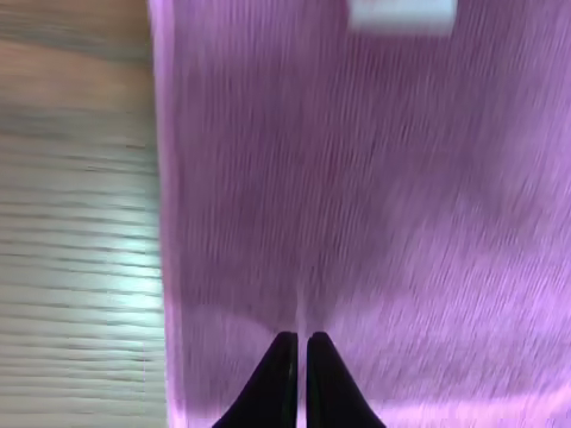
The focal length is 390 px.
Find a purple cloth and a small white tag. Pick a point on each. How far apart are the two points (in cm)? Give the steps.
Purple cloth: pixel (420, 182), depth ≈ 9.3 cm
Small white tag: pixel (425, 17), depth ≈ 8.3 cm
Offset across the image ≈ 3.5 cm
Depth offset = 9.3 − 8.3 = 1.0 cm
Total distance = √(offset across the image² + depth offset²) = √(3.5² + 1.0²) = 3.6 cm
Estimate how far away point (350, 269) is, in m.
0.10
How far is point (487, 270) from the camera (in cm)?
9.9
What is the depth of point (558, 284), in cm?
10.3
